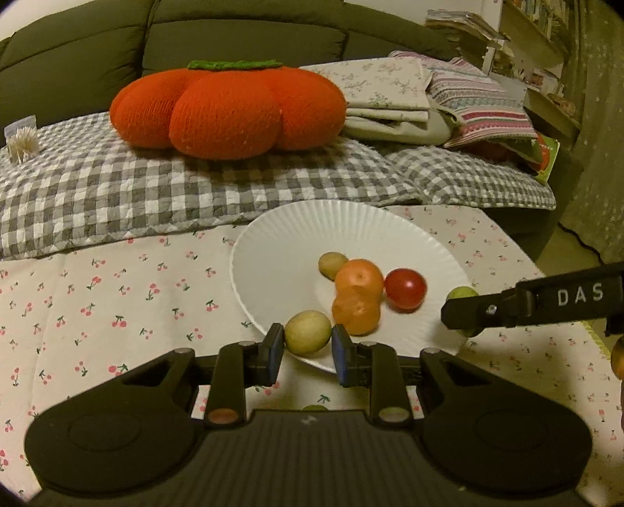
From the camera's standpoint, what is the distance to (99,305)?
0.688 ft

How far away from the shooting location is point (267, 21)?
23.61 inches

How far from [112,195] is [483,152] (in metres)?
0.75

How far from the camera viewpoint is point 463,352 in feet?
0.74

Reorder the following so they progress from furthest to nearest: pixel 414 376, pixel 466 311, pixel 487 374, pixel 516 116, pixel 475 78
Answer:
pixel 475 78 > pixel 516 116 > pixel 466 311 > pixel 414 376 > pixel 487 374

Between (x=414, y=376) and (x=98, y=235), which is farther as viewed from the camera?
(x=98, y=235)

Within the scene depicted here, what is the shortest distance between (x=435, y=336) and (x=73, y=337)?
297 millimetres

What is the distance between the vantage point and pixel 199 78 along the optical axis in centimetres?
28.7

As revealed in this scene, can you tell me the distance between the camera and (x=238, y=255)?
230 millimetres

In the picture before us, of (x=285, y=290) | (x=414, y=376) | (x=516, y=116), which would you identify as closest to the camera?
(x=414, y=376)

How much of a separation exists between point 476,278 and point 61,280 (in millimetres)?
466

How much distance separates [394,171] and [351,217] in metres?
0.17

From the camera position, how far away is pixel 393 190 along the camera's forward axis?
38.1 centimetres

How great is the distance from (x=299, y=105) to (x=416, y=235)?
0.20 meters

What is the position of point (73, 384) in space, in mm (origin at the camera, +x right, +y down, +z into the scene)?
(-178, 92, 151)

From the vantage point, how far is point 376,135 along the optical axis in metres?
0.53

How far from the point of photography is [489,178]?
0.50 m

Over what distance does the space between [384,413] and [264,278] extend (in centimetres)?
17.8

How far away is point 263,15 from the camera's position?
587mm

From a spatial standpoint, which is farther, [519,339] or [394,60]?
[394,60]

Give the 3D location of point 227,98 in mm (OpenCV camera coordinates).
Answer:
(-87, -177, 270)

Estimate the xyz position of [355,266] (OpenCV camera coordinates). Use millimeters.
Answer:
(39, 3, 238)

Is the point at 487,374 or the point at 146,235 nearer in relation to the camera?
the point at 487,374
